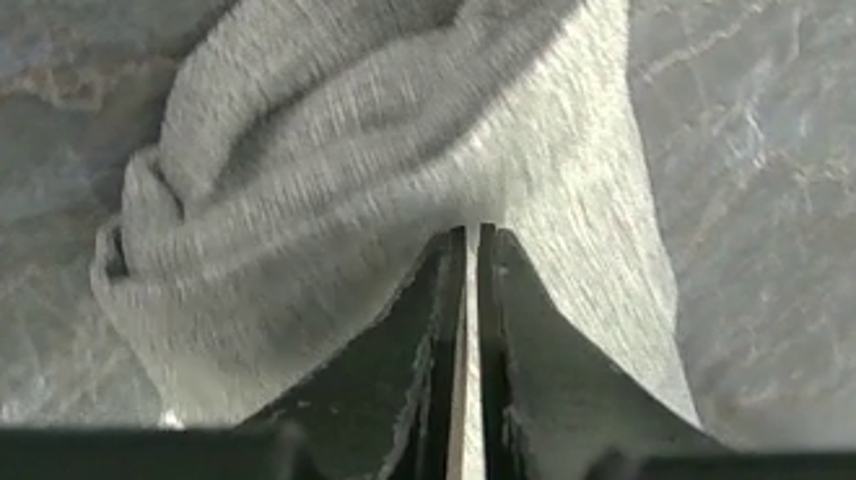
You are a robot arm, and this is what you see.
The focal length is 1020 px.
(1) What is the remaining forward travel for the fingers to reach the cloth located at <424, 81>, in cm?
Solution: 1.3
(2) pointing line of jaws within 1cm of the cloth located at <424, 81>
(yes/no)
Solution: No
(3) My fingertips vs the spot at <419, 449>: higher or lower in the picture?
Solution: Higher
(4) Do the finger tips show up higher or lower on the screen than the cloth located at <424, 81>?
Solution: Lower
